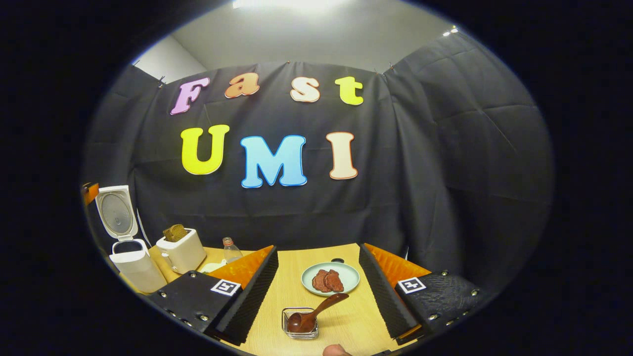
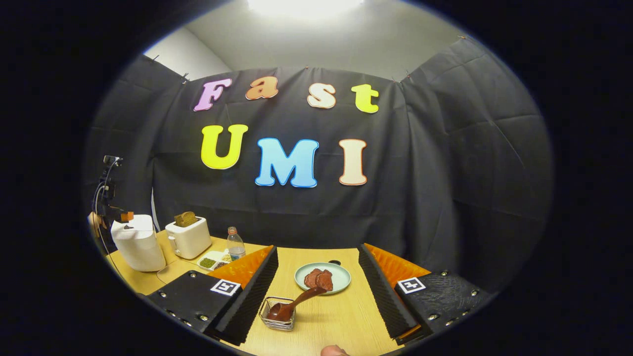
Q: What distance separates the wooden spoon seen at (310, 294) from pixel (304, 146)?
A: 0.831 meters.
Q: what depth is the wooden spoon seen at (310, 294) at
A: 0.232 meters.
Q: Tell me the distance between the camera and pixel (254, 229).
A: 0.879 meters.
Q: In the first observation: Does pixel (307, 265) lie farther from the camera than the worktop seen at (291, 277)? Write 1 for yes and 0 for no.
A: 1
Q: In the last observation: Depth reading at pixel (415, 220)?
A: 0.652 meters.
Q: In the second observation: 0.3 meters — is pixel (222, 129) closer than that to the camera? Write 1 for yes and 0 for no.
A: 0
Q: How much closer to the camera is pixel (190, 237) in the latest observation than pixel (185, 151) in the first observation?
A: 0.221 meters.
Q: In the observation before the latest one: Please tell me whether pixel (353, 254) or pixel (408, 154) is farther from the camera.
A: Pixel (408, 154).
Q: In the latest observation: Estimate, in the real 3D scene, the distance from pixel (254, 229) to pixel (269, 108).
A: 0.866 meters.
